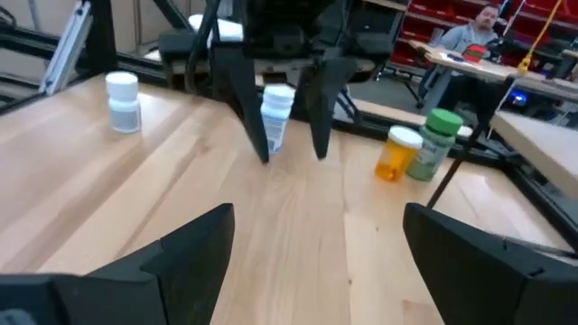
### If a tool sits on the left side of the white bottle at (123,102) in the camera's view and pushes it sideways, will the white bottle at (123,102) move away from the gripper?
no

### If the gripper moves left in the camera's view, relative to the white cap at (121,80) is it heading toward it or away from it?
toward it

